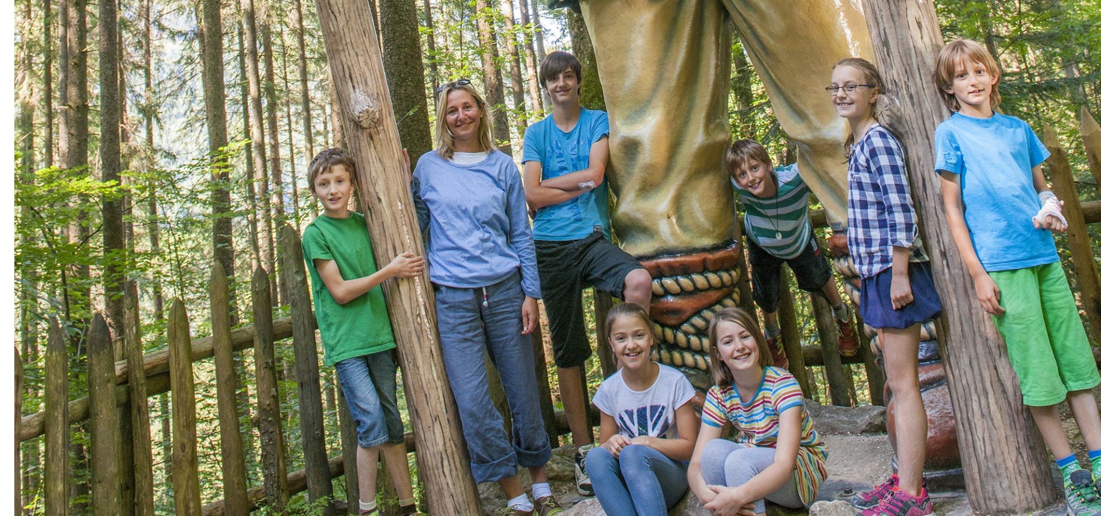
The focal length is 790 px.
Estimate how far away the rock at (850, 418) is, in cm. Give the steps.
Opposite edges: (807, 411), (886, 418)
Physical span ≈ 33.5 cm
Span in pixels = √((886 - 807)² + (418 - 411)²) = 79 px
Depth = focal length × physical span / span in pixels = 790 × 33.5 / 79 = 335.0 cm
